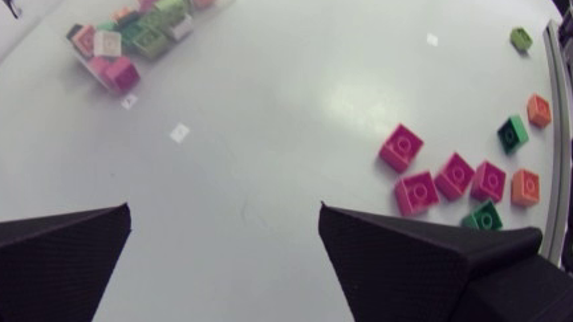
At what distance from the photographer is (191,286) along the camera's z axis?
0.763 feet

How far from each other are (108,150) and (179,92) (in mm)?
105

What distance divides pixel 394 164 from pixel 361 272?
0.202 metres

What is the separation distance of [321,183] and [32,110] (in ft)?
1.311

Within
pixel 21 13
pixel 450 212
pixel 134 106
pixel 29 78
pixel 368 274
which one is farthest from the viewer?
pixel 29 78

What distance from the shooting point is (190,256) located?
0.799 ft

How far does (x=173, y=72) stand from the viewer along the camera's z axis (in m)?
0.328

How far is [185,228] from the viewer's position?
9.99 inches

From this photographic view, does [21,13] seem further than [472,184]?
No

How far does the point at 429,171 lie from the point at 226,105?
0.212 m

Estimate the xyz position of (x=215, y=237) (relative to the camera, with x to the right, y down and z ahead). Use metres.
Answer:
(-0.060, 0.068, 0.251)

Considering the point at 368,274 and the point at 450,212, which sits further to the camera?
the point at 450,212

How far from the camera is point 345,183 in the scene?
0.272 metres

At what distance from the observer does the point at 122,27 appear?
25.1 centimetres

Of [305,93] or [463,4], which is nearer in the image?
[305,93]

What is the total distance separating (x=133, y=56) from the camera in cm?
29.1

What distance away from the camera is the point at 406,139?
266mm

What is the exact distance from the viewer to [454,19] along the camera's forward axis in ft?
1.218

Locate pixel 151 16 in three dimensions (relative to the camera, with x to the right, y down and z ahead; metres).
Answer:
(-0.142, -0.158, 0.276)

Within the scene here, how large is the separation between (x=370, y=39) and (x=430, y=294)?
350 mm

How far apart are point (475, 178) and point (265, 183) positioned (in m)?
0.214

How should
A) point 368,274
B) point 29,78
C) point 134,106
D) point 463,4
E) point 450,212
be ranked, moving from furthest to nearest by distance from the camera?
point 463,4 > point 29,78 > point 134,106 > point 450,212 > point 368,274

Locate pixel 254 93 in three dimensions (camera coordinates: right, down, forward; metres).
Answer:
(-0.034, -0.072, 0.313)
